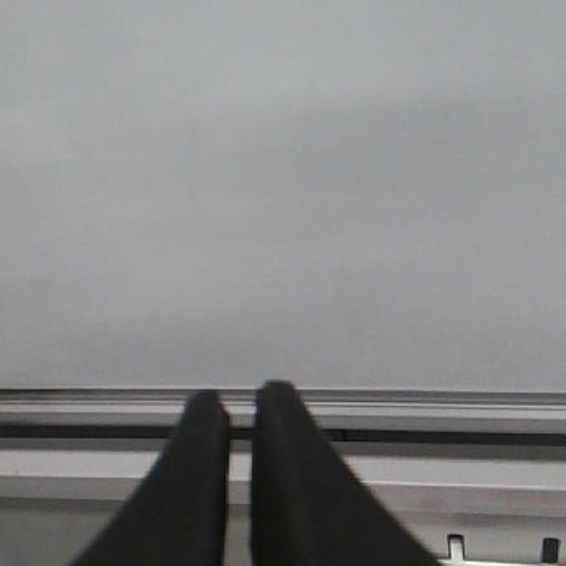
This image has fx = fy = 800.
* **tool tip to the whiteboard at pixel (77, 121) (centimetres):** 14.4
